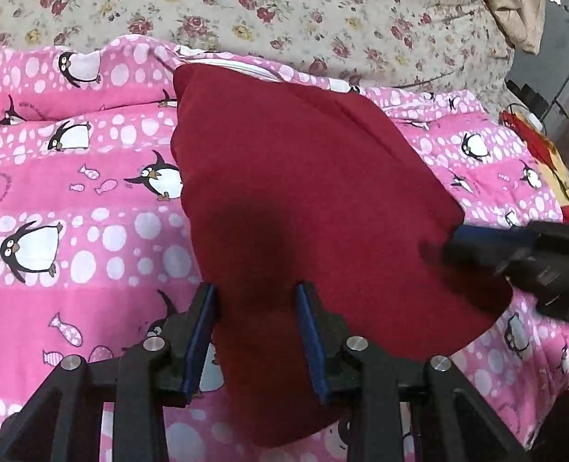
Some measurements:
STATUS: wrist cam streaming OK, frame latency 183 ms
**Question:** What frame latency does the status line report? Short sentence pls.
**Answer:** The reported frame latency is 183 ms.

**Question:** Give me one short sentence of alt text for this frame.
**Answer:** Black gripper fingers over a dark red cloth lying on penguin-print bedding, with floral fabric behind.

**Question:** How much farther from the camera is the spot at pixel (359, 225) than the spot at pixel (233, 429)? (in centimeters) Roughly is fine. Tell me briefly.
**Answer:** 4 cm, approximately.

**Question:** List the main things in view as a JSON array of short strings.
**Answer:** ["dark red cloth", "pink penguin-print fabric", "cream floral fabric", "black gripper fingers"]

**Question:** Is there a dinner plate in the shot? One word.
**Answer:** No

**Question:** Range to the pink penguin blanket at pixel (28, 230)? (in centimeters) Roughly is fine. Answer in a sentence.
**Answer:** Its depth is about 14 cm.

**Question:** distance between the spot at pixel (367, 356) and the dark red garment at pixel (304, 193)? (in centimeters) Roughly is fine. Answer in a sentence.
**Answer:** My estimate is 9 cm.

